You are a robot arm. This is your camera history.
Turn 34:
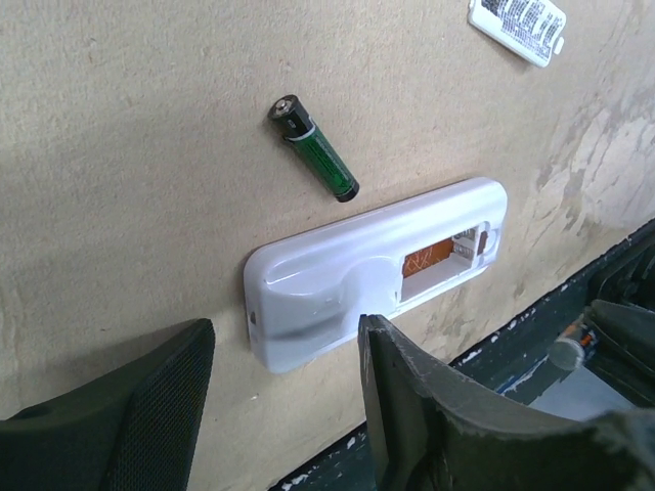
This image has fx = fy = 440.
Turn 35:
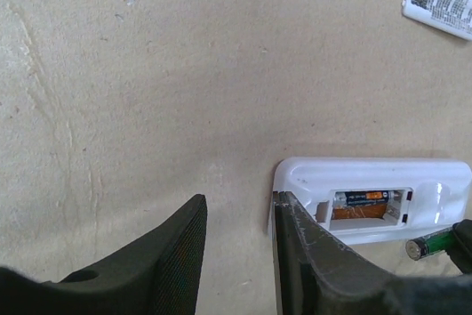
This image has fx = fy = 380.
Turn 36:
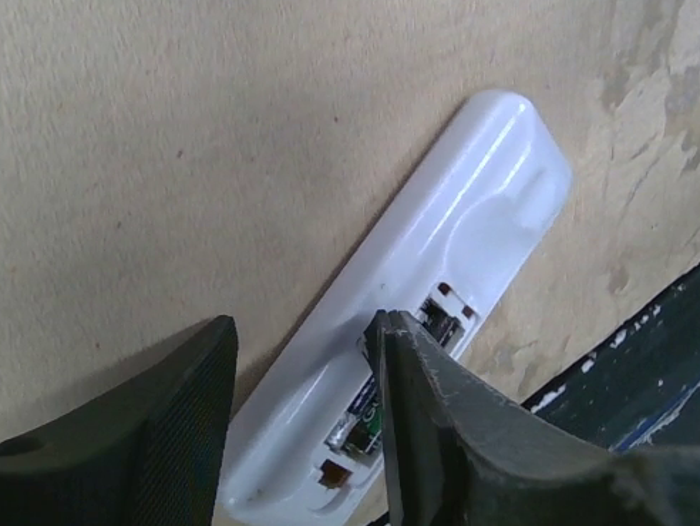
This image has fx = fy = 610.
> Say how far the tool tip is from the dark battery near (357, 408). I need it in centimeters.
3.0
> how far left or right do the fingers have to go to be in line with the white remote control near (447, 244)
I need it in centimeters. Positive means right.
3.5
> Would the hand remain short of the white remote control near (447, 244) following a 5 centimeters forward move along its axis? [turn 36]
Nope.
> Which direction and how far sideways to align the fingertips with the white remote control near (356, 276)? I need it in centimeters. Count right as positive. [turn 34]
2.3
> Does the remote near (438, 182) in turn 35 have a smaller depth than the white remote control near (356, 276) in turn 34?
Nope.
